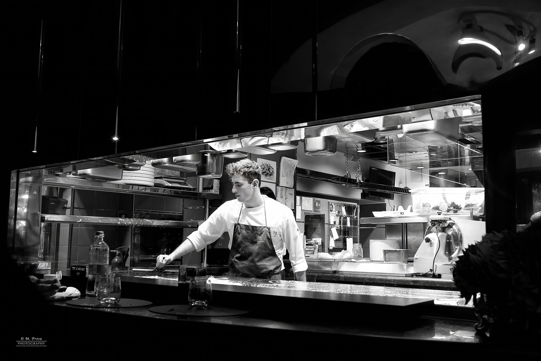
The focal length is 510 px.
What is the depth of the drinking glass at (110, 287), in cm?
193.5
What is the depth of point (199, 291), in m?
1.852
